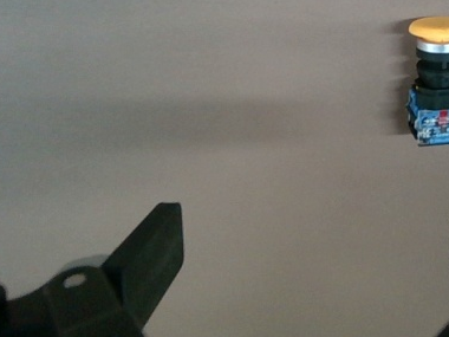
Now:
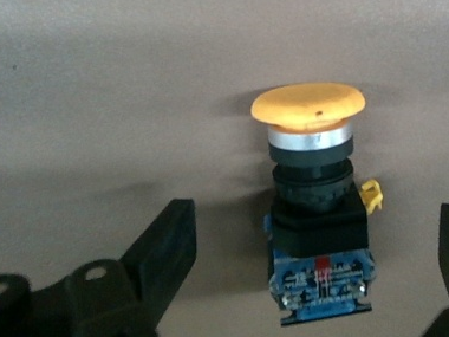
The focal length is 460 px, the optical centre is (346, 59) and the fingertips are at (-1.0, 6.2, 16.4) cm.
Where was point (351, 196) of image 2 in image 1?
out of view
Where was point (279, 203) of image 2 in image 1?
[419, 82]
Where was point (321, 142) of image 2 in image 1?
[448, 49]
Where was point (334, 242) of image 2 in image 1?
out of view
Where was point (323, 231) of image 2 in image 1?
[444, 97]
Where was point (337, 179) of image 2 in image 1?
out of view
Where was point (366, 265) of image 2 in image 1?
out of view
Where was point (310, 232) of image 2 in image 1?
[438, 97]
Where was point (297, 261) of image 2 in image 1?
[430, 112]
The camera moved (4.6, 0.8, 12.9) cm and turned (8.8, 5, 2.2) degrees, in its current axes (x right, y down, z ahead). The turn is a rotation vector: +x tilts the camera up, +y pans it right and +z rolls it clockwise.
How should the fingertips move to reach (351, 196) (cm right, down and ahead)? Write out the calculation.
In image 1: out of view, so can't triangulate
Estimated depth ≈ 15.9 cm
Right of the camera = (x - centre x) · depth / focal length = (351 - 346) · 15.9 / 460 = 0.2 cm
Down from the camera = (y - centre y) · depth / focal length = (196 - 59) · 15.9 / 460 = 4.7 cm
Offset = (right, down, depth) - fingertips = (0.2, 4.7, 15.9) - (-1.0, 6.2, 16.4) = (1.2, -1.5, -0.5) cm
Would closing now pinch that exact spot? maybe
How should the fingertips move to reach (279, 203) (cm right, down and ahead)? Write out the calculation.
In image 1: (419, 82)
Lens distortion: small
Without the rotation = (419, 82) rotated by (-8.8, -5, -2.2) degrees = (381, 151)
Shift in x = 381 - 279 = 102 px
Pixels from centre = 381 - 346 = 35 px
Depth = (focal length · move right - pixels from centre · move ahead) / shift = (460 · 4.6 - 35 · 12.9) / 102 = (2116 - 451.5) / 102 = 1664.5 / 102 = 16.3 cm
Right of the camera = (x - centre x) · depth / focal length = (279 - 346) · 16.3 / 460 = -2.4 cm
Down from the camera = (y - centre y) · depth / focal length = (203 - 59) · 16.3 / 460 = 5.1 cm
Offset = (right, down, depth) - fingertips = (-2.4, 5.1, 16.3) - (-1.0, 6.2, 16.4) = (-1.4, -1.1, -0.1) cm
Would closing now pinch that exact spot? maybe
